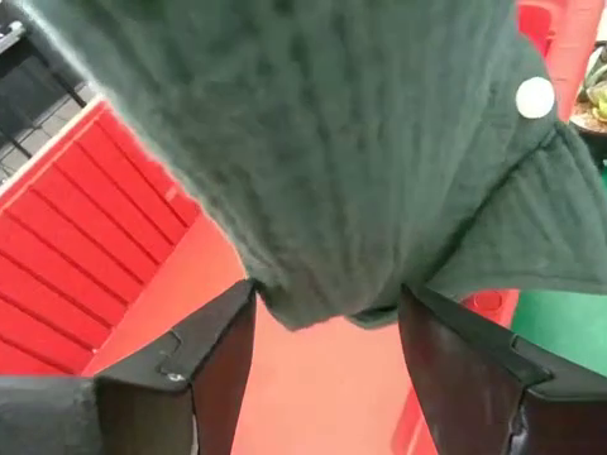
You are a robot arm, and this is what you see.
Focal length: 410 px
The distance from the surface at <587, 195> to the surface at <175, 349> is 10.8 centimeters.
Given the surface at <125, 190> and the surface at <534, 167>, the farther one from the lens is the surface at <125, 190>.
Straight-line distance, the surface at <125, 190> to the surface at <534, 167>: 41.5 centimeters.
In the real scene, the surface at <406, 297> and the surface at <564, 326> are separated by 30.7 centimeters, point to point.
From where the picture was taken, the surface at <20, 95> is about 248.3 centimeters away.
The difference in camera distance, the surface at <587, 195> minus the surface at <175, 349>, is 4.3 centimeters.
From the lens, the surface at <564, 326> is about 33.5 centimeters away.
